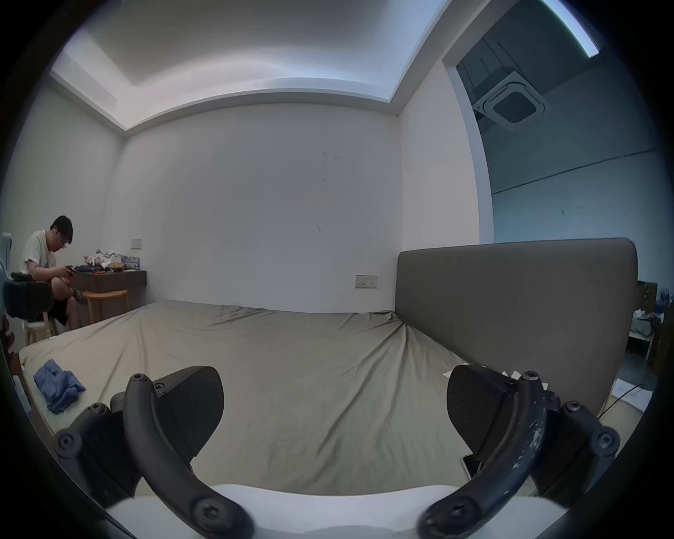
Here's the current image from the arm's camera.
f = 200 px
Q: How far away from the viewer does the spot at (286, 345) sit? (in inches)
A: 34.3 in
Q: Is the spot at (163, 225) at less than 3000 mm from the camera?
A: yes
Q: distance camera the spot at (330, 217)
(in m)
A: 1.501 m
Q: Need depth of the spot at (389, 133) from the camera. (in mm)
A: 1536 mm
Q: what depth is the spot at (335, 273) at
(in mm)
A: 1521 mm
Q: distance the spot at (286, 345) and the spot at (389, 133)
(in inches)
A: 74.7 in
